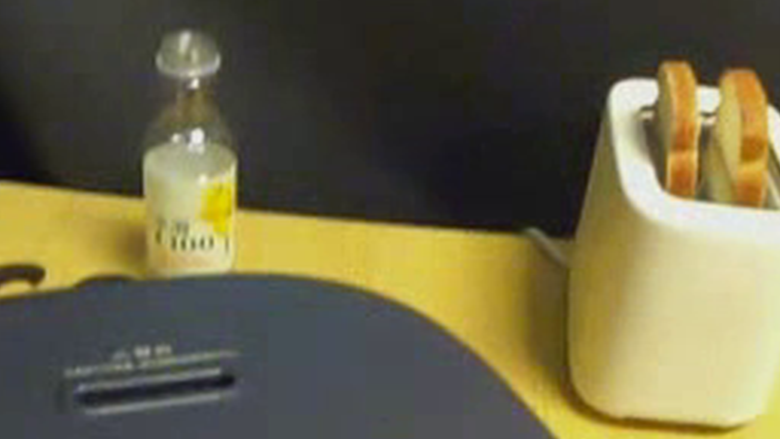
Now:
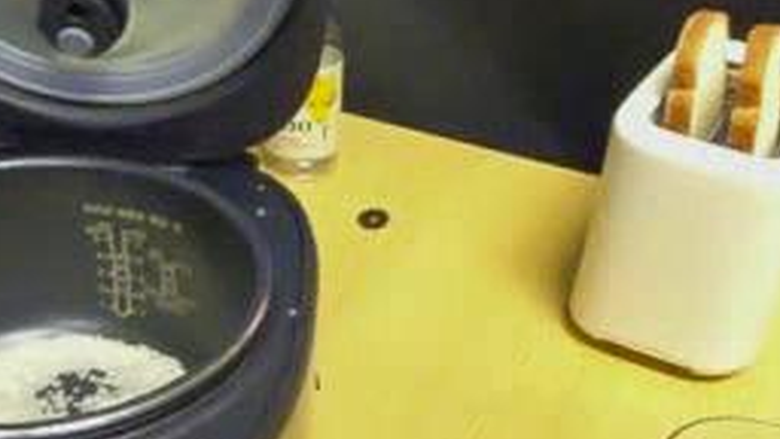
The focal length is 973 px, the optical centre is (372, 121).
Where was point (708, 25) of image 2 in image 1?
[681, 82]
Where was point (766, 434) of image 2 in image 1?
out of view
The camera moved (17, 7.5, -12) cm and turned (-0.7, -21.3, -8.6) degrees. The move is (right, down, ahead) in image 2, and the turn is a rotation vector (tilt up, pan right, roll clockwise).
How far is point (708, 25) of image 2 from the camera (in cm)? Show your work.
Same point in image 1: (681, 82)
Lens distortion: too large to triangulate
Depth by eye ~ 56.4 cm
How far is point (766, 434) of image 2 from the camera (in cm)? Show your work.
Same point in image 1: out of view, so can't triangulate
Depth by eye ~ 50.6 cm
